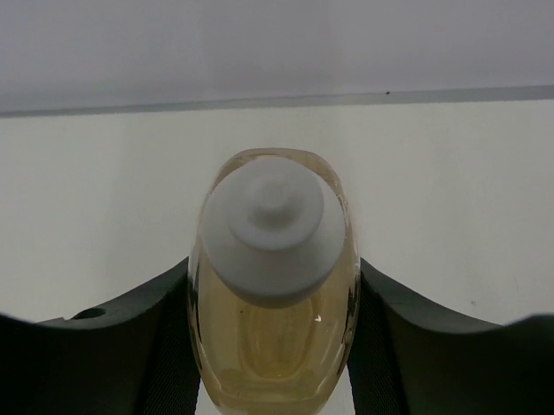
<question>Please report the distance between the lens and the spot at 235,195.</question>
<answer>Judging by eye, the spot at 235,195 is 88 millimeters from the camera.</answer>
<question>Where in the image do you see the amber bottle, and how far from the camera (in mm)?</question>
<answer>274,341, 99 millimeters</answer>
